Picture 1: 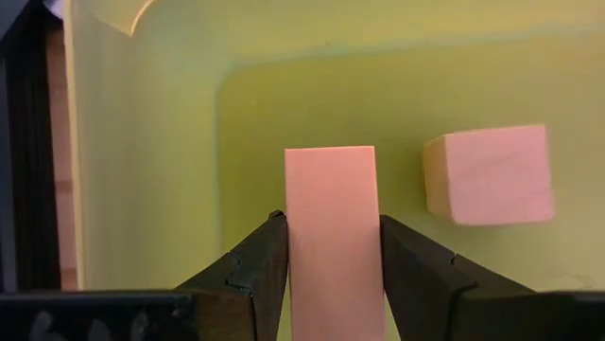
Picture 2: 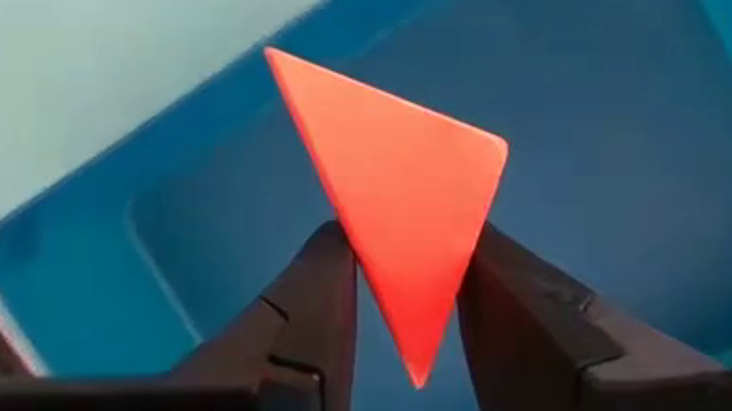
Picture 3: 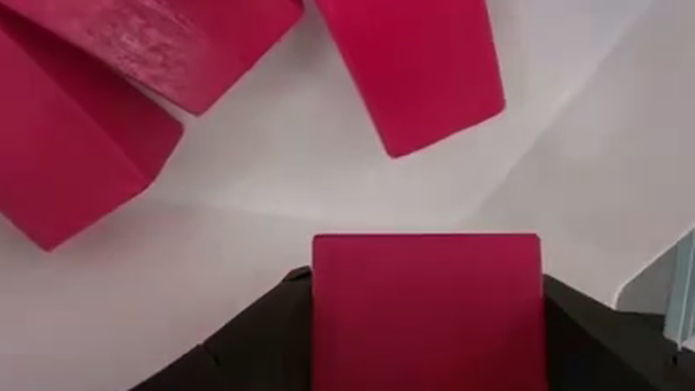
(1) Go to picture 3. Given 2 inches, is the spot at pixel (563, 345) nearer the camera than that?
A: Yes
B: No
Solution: B: No
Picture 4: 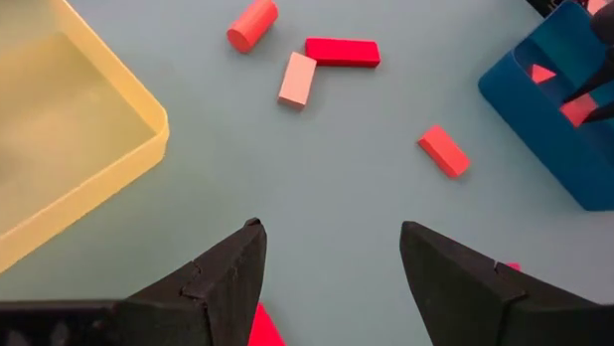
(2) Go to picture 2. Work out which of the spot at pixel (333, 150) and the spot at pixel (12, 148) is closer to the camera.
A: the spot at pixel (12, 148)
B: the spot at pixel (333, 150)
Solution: B: the spot at pixel (333, 150)
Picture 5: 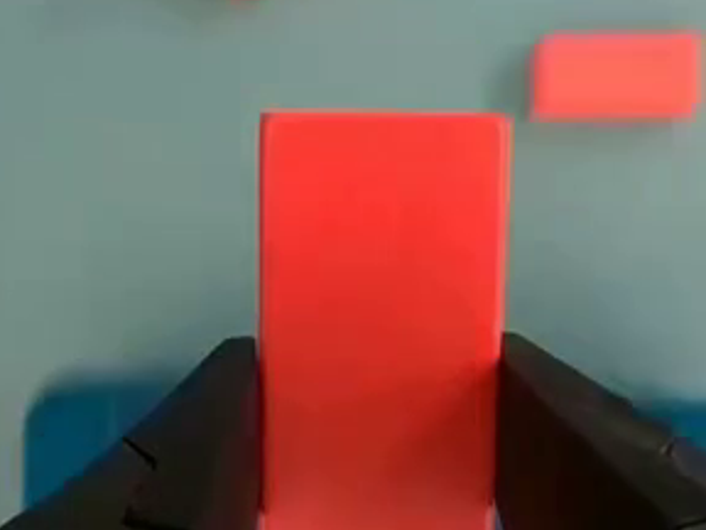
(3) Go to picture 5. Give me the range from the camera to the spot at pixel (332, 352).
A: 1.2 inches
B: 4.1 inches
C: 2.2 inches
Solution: B: 4.1 inches
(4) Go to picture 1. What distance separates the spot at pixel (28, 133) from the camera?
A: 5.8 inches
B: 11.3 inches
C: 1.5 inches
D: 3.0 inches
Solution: A: 5.8 inches
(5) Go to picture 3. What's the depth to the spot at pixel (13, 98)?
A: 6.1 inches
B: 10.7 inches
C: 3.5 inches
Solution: C: 3.5 inches
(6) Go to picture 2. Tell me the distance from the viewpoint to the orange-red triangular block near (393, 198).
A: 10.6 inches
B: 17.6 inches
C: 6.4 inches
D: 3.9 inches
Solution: D: 3.9 inches
